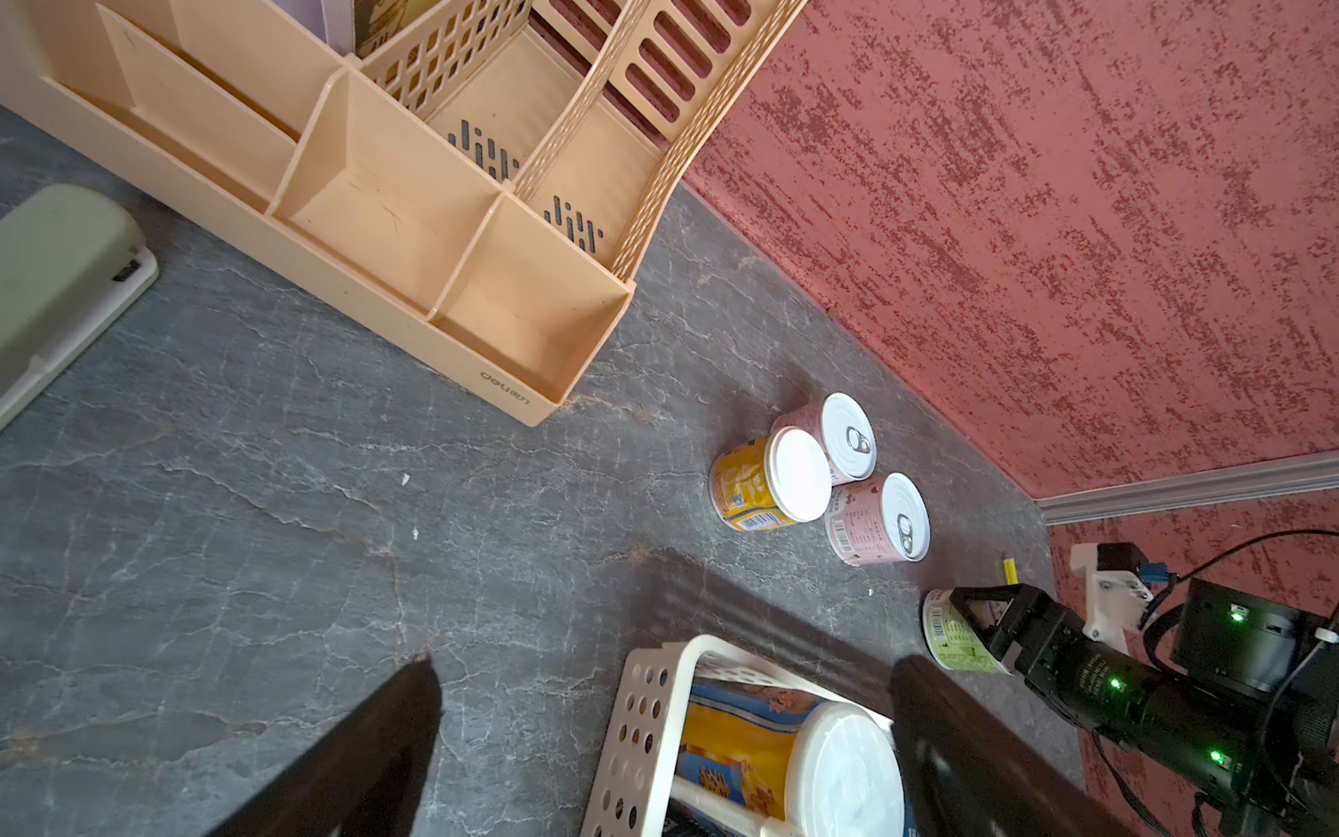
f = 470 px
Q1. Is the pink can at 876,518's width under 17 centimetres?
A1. yes

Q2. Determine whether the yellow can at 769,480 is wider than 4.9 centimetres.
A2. yes

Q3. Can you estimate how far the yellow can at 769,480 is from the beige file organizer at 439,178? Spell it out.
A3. twenty-seven centimetres

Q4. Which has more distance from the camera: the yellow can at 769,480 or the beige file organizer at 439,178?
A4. the yellow can

